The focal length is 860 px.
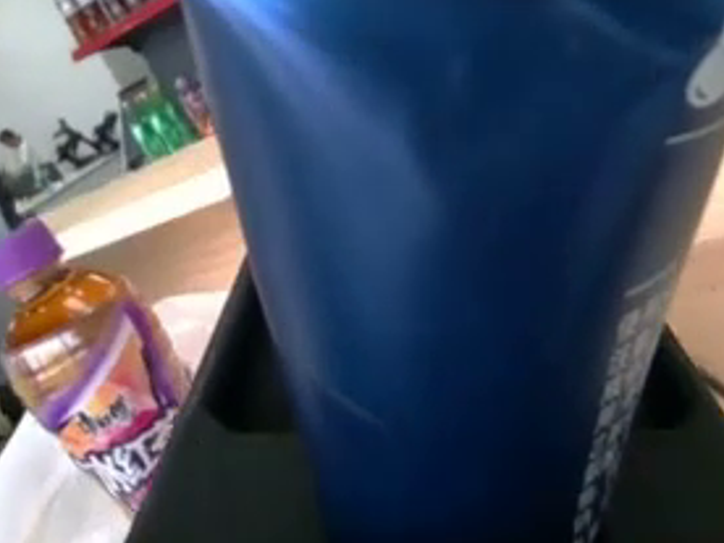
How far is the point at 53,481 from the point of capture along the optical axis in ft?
1.443

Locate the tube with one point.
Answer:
(494, 77)

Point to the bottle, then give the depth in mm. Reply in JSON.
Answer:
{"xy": [90, 379], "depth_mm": 342}

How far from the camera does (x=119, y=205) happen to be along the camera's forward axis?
582mm

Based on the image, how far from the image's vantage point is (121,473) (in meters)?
0.356

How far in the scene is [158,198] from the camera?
54.2 cm

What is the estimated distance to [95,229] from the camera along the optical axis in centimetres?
59.0

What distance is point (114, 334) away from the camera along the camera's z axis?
347mm

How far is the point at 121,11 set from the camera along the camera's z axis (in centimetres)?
213.5

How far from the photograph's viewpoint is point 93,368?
0.342 m
